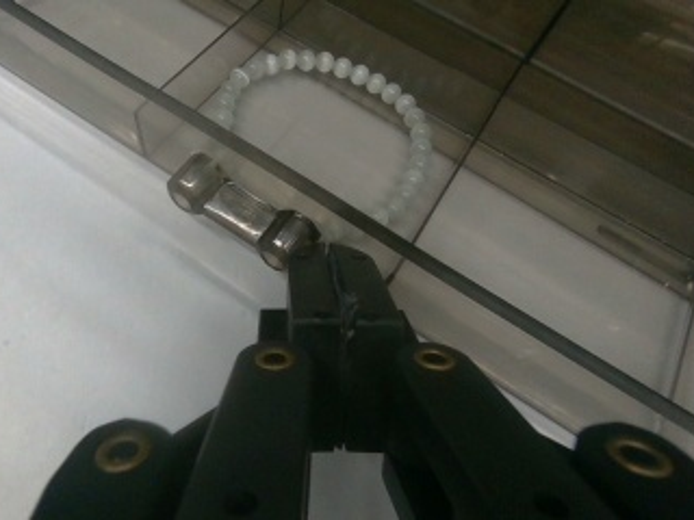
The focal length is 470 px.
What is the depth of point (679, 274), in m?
0.13
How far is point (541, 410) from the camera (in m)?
0.10
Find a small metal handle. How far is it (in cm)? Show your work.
Position in the image: (204, 191)
Edges: (178, 170), (298, 248)
Size in pixels = sqrt((298 - 178)^2 + (248 - 170)^2) = 143 px
Real size: about 3.0 cm
Distance from the camera = focal length * real size / size in pixels = 470 * 3.0 / 143 = 9.9 cm
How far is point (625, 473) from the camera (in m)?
0.05
